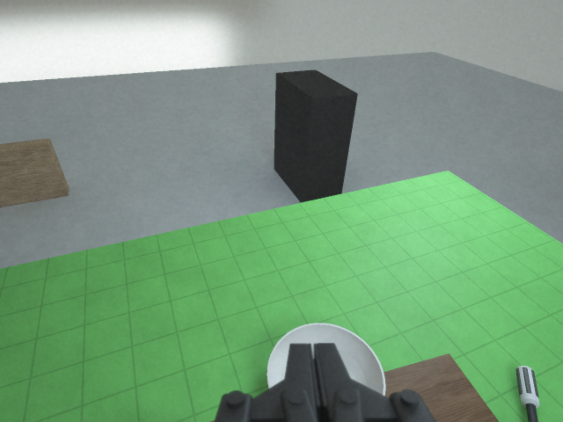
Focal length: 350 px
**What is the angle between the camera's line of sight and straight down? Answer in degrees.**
54

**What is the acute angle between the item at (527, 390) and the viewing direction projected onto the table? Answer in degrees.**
21

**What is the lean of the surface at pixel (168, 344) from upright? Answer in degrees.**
90

